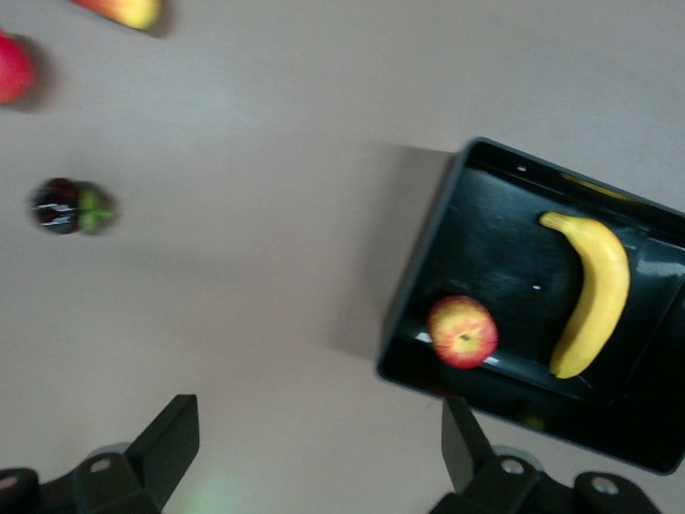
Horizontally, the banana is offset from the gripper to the right.
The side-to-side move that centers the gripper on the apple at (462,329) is thirteen centimetres to the right.
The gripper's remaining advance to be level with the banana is twenty-eight centimetres.
